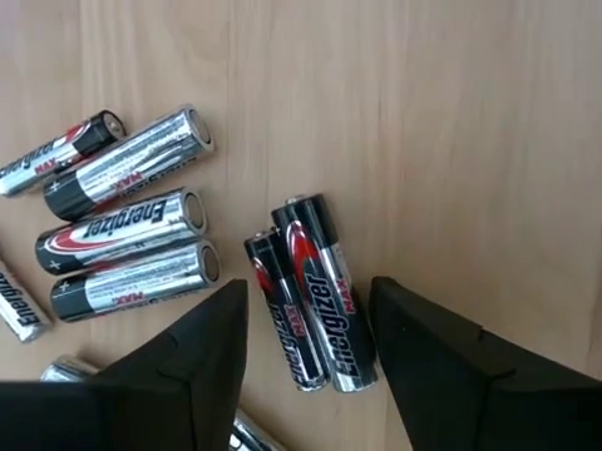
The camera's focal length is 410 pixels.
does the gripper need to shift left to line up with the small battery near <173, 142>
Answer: Yep.
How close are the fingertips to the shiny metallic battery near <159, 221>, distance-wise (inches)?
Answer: 1.8 inches.
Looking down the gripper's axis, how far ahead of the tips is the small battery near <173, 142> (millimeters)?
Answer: 8 millimeters.
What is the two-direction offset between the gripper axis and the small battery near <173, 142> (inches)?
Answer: Left 1.5 inches / up 1.6 inches.
